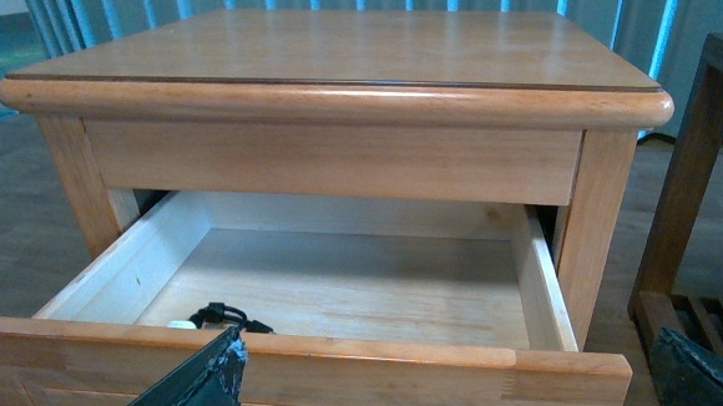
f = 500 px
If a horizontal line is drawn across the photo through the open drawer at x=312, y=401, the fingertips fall above it.
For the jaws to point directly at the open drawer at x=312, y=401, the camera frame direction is down.
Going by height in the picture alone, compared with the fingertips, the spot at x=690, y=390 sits lower.
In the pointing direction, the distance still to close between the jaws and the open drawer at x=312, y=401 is 107 mm.
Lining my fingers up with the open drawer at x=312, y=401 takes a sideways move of 54 mm to the left.
